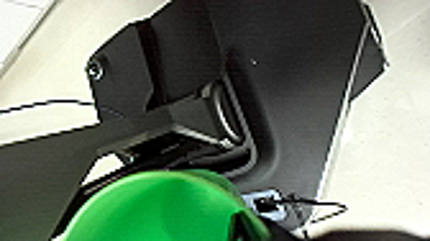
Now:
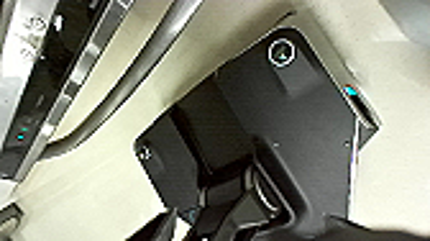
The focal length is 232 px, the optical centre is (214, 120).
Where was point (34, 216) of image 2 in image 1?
out of view
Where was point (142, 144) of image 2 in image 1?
[95, 60]
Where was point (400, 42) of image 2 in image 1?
out of view
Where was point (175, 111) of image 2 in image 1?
[145, 25]
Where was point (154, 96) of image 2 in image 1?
hidden
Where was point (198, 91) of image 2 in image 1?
[177, 1]
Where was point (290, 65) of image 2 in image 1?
out of view
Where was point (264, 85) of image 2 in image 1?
out of view
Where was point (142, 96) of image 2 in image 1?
hidden
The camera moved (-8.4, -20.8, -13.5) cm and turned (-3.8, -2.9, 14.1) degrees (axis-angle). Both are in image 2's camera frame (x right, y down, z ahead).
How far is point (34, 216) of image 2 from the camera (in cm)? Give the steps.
In image 1: out of view, so can't triangulate
Estimated depth: about 200.5 cm
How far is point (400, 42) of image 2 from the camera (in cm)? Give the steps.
In image 1: out of view, so can't triangulate
Estimated depth: about 61.9 cm
